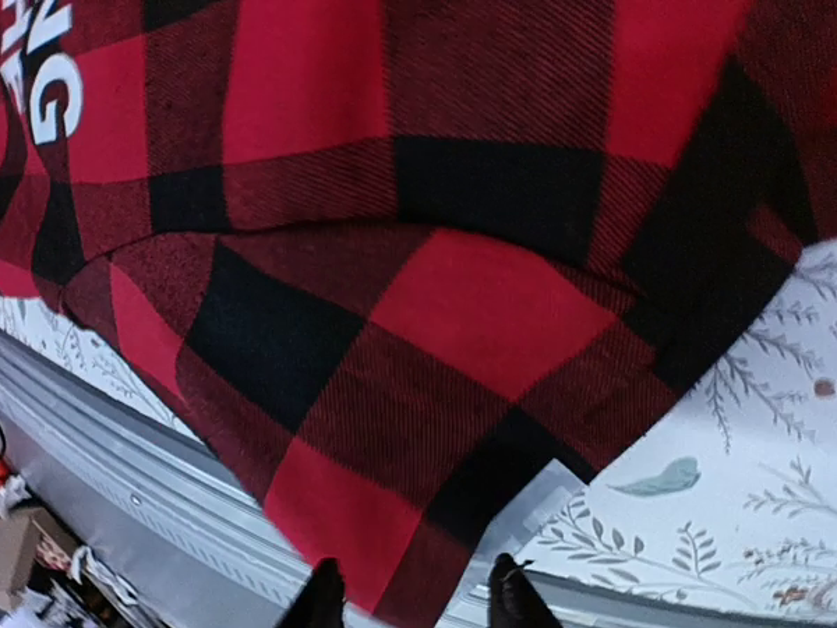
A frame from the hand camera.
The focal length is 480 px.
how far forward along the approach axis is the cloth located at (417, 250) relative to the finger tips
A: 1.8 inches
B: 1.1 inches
B
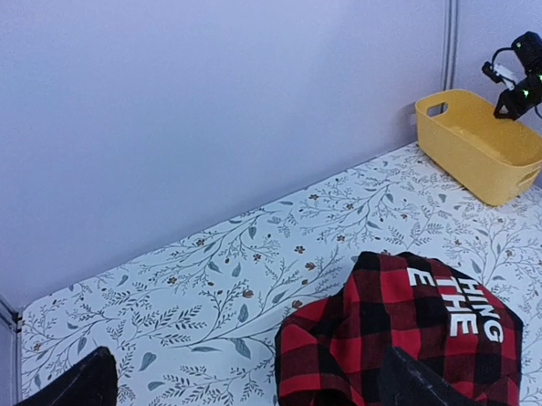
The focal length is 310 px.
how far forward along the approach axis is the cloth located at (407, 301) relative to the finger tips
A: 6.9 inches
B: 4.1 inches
A
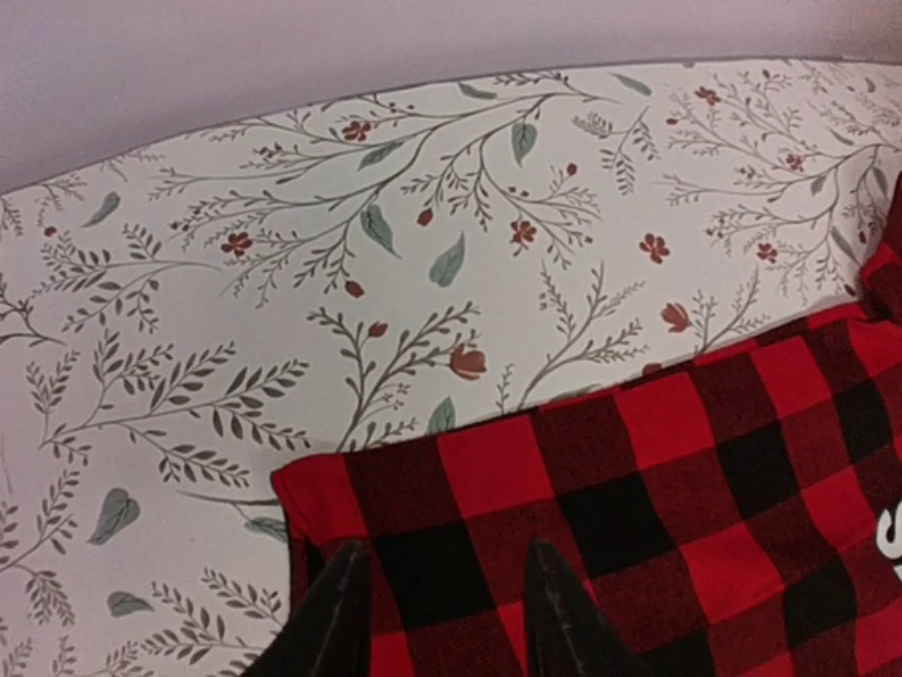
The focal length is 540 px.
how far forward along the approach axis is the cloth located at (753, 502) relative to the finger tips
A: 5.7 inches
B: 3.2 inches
B
